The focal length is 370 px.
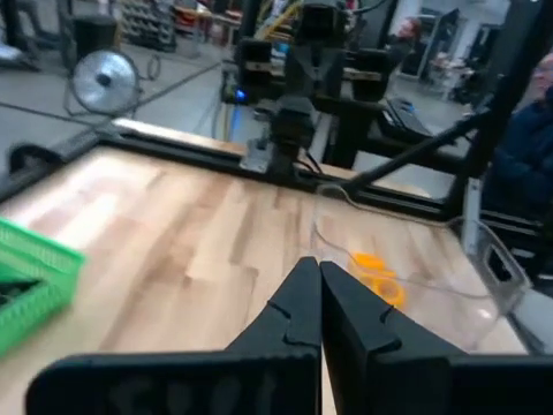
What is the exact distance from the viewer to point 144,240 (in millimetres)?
516

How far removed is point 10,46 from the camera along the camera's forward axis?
148.21 inches

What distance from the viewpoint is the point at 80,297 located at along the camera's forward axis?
1.329 ft

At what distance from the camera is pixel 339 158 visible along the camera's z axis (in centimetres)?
106.2

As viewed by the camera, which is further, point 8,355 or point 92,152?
point 92,152

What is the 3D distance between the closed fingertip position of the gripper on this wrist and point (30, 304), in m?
0.324

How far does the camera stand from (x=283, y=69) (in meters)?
0.457

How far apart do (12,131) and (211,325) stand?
3004 mm

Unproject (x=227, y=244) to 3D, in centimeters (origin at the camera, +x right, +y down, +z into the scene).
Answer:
(-7.1, 5.5, 54.5)

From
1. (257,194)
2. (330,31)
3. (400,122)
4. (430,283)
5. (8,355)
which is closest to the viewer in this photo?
(8,355)

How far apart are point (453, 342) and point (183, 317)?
33.1cm

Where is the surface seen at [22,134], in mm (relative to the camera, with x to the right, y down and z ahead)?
(-1825, -525, 2723)

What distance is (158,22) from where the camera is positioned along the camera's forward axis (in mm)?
3863

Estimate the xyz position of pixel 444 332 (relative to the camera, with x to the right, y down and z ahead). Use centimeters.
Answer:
(21.6, 16.1, 46.9)

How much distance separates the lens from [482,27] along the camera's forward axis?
11.316 feet

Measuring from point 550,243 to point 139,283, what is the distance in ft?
2.639

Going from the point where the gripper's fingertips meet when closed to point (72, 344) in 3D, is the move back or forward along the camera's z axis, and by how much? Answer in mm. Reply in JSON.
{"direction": "forward", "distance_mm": 246}

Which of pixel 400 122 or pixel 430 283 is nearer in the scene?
pixel 430 283

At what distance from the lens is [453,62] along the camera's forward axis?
3628 mm

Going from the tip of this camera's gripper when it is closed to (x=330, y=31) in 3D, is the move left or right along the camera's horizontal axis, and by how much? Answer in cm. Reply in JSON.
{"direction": "right", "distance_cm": 5.3}

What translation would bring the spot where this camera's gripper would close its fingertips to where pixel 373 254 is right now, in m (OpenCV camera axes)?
(0.145, 0.056, 0.493)

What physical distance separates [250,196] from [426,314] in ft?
1.177

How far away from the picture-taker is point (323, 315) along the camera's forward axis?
0.084m

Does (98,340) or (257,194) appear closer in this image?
(98,340)

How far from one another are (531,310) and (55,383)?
2.441 m

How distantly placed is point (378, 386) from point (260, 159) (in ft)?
2.467

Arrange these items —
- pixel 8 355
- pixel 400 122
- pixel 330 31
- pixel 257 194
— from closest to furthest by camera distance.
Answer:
pixel 8 355 < pixel 330 31 < pixel 257 194 < pixel 400 122
